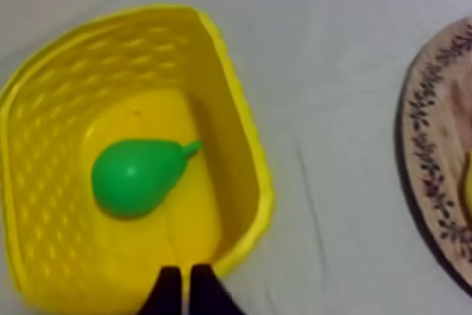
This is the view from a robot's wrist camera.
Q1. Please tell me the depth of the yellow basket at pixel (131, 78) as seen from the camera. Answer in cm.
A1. Approximately 40.0 cm

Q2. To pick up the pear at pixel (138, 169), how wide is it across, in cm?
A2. Approximately 7.8 cm

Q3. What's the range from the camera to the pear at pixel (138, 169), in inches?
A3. Approximately 13.5 in

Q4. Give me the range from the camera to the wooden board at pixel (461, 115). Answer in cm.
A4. Approximately 33.4 cm

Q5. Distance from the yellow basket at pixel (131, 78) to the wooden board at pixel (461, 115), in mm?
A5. Approximately 330 mm

